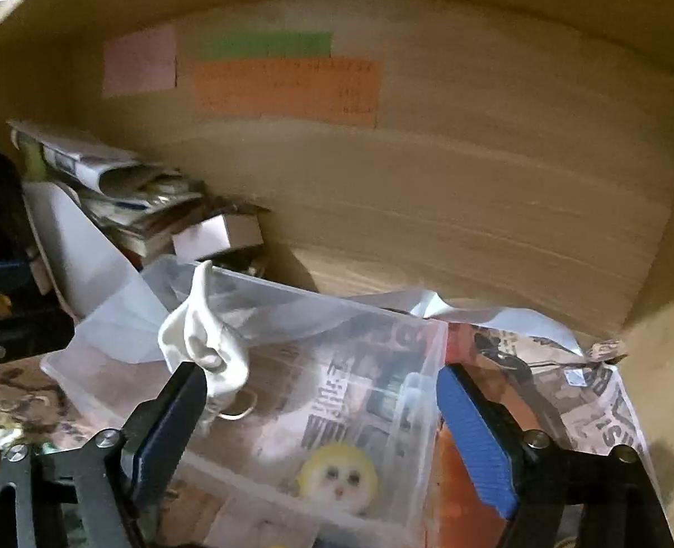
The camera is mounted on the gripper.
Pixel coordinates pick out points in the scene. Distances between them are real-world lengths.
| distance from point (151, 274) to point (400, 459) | 25.4cm. |
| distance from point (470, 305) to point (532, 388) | 11.2cm. |
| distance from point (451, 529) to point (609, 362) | 25.6cm. |
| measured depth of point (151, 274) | 27.2cm. |
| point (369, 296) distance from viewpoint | 37.0cm. |
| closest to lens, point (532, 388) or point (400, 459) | Point (400, 459). |
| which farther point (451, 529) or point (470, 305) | Point (470, 305). |
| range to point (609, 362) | 28.1cm. |
